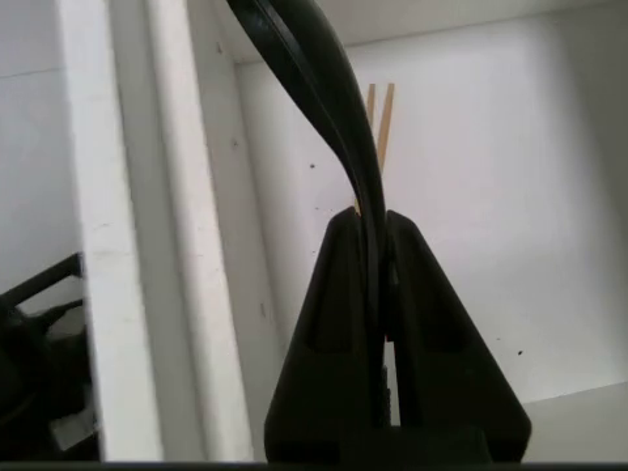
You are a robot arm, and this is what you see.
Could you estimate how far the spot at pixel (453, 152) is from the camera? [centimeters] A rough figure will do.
about 31 cm

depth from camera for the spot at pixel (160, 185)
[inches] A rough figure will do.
about 7 in

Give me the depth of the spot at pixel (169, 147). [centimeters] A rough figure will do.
about 18 cm

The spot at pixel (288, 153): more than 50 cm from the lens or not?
no

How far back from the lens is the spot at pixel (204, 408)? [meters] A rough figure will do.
about 0.16 m

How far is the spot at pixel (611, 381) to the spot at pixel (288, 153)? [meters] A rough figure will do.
about 0.27 m

